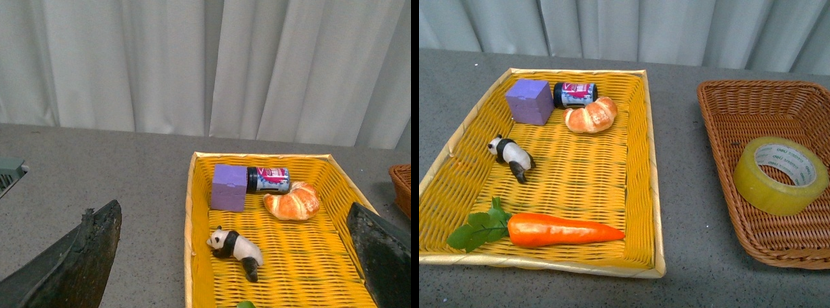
checking depth order, the surface at column 88, row 67 or the yellow tray at column 191, row 266 nearer the camera? Answer in a sentence.
Answer:
Looking at the surface at column 88, row 67 and the yellow tray at column 191, row 266, the camera sits closer to the yellow tray at column 191, row 266.
So how far away from us is the surface at column 322, row 144 in this picture? Answer in a sentence.
Answer:
The depth of the surface at column 322, row 144 is 729 mm.
How far back from the lens is the surface at column 8, row 210? Answer in a sentence.
Answer:
In this image, the depth of the surface at column 8, row 210 is roughly 469 mm.
Give the depth of the surface at column 265, row 54 relative to the camera. Answer in a sentence.
Answer:
The estimated depth of the surface at column 265, row 54 from the camera is 618 mm.
